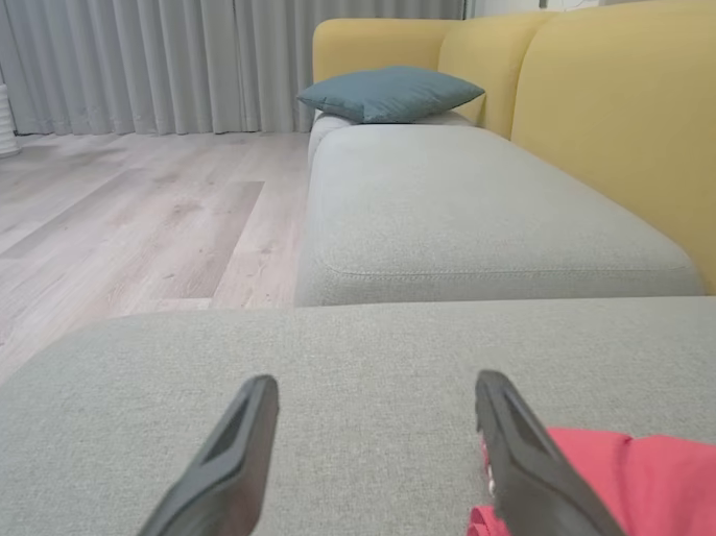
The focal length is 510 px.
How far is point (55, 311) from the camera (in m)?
1.262
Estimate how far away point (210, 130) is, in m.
3.568
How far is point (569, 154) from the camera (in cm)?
118.0
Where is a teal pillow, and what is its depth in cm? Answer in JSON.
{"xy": [396, 94], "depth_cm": 162.7}
